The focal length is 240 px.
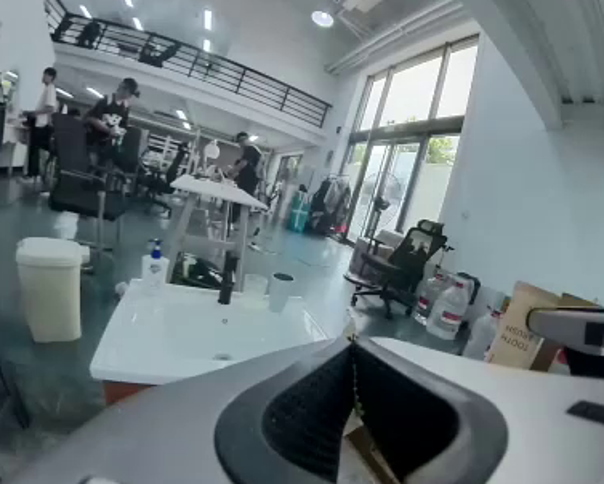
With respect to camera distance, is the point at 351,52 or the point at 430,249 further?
the point at 351,52

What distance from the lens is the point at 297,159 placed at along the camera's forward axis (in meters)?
7.139

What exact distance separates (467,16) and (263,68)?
185.09 inches

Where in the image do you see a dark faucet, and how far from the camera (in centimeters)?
[226, 281], 74.8 centimeters

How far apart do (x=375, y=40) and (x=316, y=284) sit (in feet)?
16.451

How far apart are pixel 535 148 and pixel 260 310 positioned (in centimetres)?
286.8

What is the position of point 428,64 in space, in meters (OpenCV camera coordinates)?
(2.274, -3.327, 3.416)

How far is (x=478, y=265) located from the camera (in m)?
2.187

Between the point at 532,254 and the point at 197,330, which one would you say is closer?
the point at 197,330

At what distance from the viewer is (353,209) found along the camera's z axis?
16.108ft

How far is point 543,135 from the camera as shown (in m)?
1.554

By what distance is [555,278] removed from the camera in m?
1.449

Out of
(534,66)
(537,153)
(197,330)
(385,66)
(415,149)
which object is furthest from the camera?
(385,66)

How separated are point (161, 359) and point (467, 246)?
2.855 metres

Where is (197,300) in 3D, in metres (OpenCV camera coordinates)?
(-0.325, 0.183, 0.739)

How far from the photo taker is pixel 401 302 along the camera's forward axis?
7.438 ft

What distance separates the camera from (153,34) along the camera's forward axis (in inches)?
162.39

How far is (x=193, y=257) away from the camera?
64.93 inches
